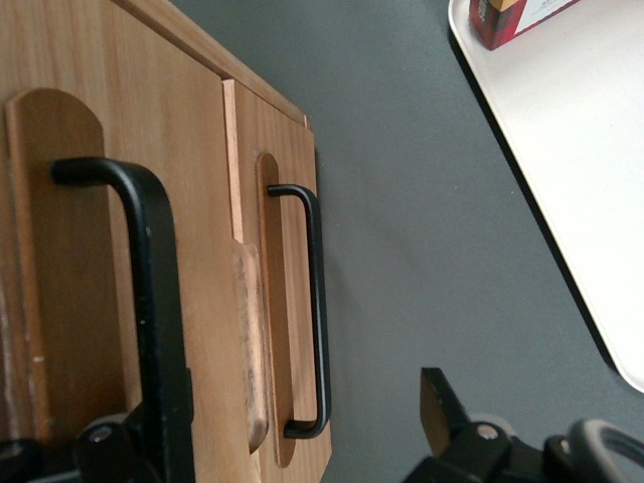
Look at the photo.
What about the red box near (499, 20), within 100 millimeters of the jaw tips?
Nope
